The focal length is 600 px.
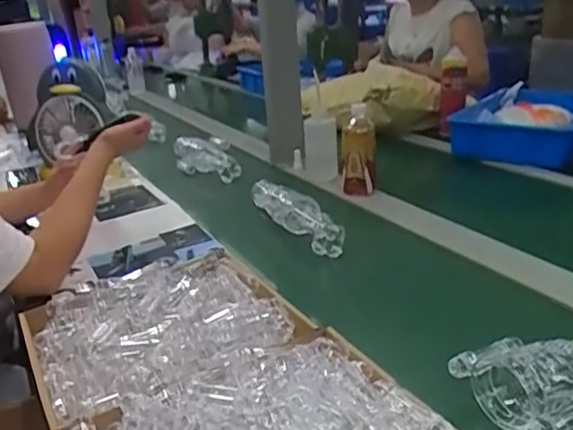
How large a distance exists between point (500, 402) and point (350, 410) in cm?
18.9

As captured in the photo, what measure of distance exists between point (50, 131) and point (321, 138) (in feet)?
2.17

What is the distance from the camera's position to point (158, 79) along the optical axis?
2.68 meters

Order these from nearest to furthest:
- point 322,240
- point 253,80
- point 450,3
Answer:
point 322,240
point 450,3
point 253,80

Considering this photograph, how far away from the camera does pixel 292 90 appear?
143.4cm

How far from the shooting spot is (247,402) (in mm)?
545

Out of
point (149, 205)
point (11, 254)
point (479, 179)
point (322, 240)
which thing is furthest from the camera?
point (479, 179)

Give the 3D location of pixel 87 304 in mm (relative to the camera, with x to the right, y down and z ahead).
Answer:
(-250, 112, 743)

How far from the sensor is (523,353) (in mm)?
627

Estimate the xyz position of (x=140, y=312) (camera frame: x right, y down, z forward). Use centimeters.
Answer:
(-18.5, 12.4, 75.4)

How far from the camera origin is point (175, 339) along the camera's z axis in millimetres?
699

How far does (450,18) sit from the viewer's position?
2.02 metres

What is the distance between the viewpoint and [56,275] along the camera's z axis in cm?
91.9

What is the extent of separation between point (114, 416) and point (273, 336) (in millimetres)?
200

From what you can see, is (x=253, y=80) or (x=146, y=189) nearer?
(x=146, y=189)

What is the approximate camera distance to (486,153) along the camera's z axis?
4.434 ft

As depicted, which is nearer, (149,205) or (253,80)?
(149,205)

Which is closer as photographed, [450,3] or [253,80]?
[450,3]

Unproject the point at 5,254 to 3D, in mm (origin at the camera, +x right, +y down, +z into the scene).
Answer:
(-406, 57, 848)

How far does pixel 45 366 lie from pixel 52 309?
11.0 cm

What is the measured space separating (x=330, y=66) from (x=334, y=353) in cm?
156.2

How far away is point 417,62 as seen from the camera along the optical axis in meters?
2.05

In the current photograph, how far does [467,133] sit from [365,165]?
295 millimetres
